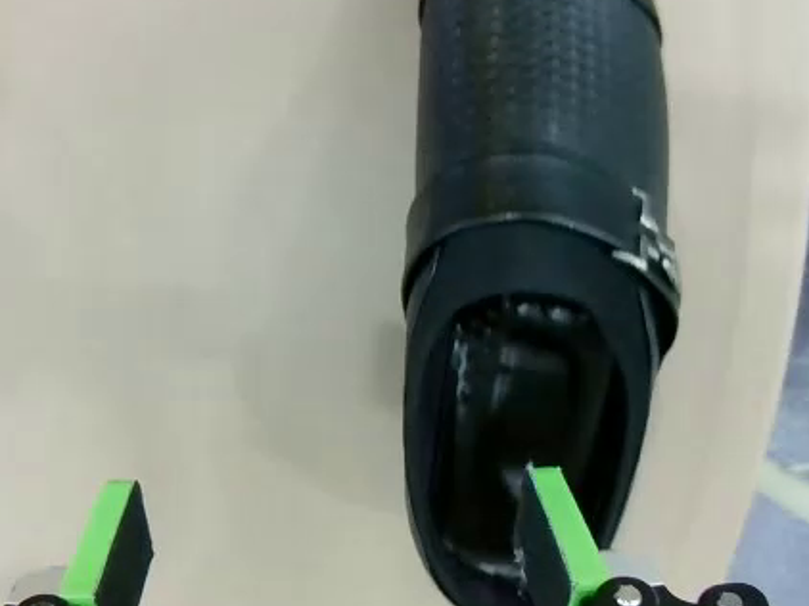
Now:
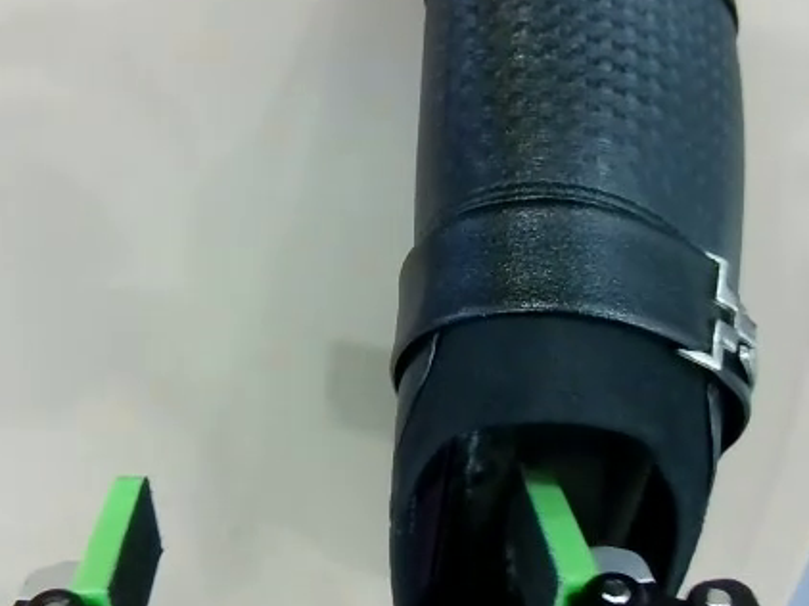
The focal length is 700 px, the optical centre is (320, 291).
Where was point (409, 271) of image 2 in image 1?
[415, 212]
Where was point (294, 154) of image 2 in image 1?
[312, 145]
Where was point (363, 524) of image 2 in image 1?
[368, 461]
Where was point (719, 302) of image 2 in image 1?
[643, 223]
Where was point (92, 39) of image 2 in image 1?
[141, 51]
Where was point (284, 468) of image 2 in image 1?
[300, 414]
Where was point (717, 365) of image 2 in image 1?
[644, 266]
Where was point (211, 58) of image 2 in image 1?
[244, 68]
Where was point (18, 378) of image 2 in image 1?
[59, 346]
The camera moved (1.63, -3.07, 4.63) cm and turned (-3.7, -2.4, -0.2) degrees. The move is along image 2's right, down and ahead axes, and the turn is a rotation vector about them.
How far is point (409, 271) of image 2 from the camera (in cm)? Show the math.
Same point in image 1: (415, 212)
Lens distortion: small
Without the rotation = (415, 212) rotated by (3.7, 2.4, 0.2) degrees = (446, 166)
Parallax in y = 166 - 271 = -105 px
Pixels from centre = 166 - 291 = -125 px
Depth = (focal length · move down - pixels from centre · move ahead) / parallax = (700 · (-3.07) - (-125) · 4.63) / (-105) = (-2149 - (-578.75)) / (-105) = -1570.25 / (-105) = 15.0 cm
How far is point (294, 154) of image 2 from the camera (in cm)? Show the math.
Same point in image 1: (312, 145)
Lens distortion: small
Without the rotation = (312, 145) rotated by (3.7, 2.4, 0.2) degrees = (342, 97)
Parallax in y = 97 - 154 = -57 px
Pixels from centre = 97 - 291 = -194 px
Depth = (focal length · move down - pixels from centre · move ahead) / parallax = (700 · (-3.07) - (-194) · 4.63) / (-57) = (-2149 - (-898.22)) / (-57) = -1250.78 / (-57) = 21.9 cm
